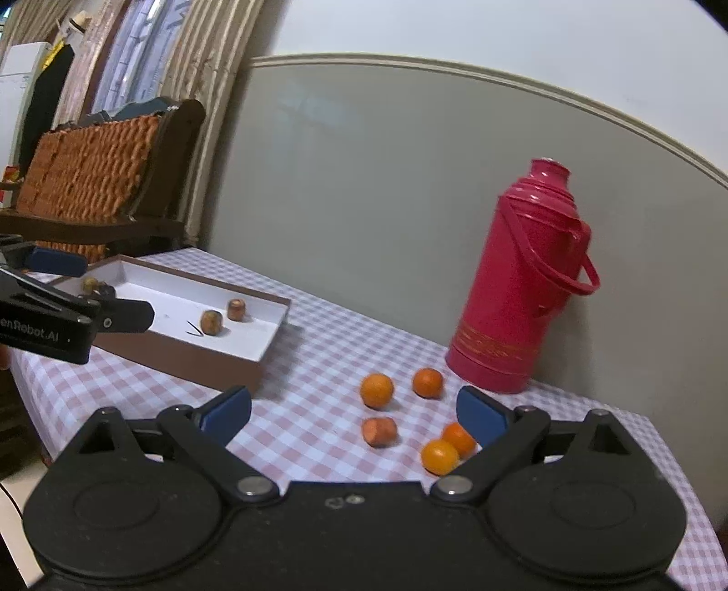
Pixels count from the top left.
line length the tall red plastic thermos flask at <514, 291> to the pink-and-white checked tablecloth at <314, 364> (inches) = 11.8
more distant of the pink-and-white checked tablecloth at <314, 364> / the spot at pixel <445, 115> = spot at pixel <445, 115>
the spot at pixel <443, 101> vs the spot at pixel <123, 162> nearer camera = spot at pixel <443, 101>
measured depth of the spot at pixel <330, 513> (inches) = 2.0
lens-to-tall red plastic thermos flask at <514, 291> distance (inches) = 17.9
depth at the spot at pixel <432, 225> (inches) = 25.1
